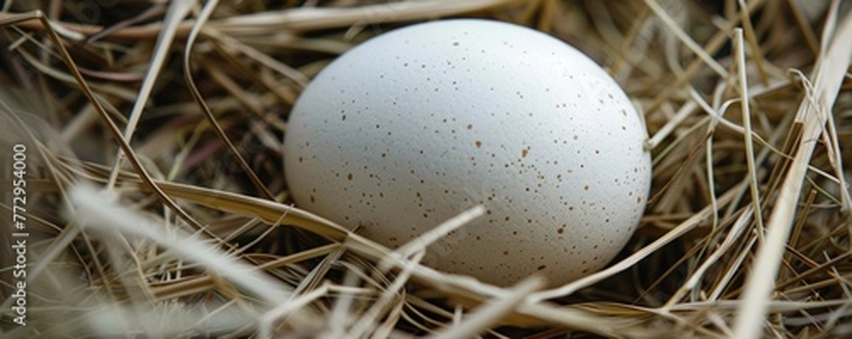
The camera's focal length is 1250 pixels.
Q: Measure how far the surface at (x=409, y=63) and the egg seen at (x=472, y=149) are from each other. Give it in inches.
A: 0.7 inches
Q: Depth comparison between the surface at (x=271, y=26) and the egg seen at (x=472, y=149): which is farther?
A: the surface at (x=271, y=26)
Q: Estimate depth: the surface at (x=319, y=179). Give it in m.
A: 0.195 metres
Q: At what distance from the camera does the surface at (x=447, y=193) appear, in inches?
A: 7.3 inches
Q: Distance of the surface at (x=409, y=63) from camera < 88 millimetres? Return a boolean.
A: false
